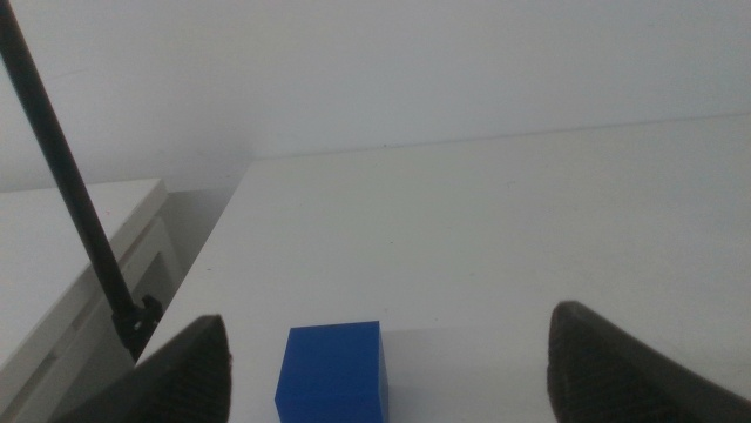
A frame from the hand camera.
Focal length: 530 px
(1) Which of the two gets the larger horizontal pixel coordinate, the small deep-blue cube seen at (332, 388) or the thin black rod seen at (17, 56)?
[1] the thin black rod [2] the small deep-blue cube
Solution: [2] the small deep-blue cube
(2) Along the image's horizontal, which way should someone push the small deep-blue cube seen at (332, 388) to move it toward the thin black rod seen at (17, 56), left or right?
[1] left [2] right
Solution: [1] left
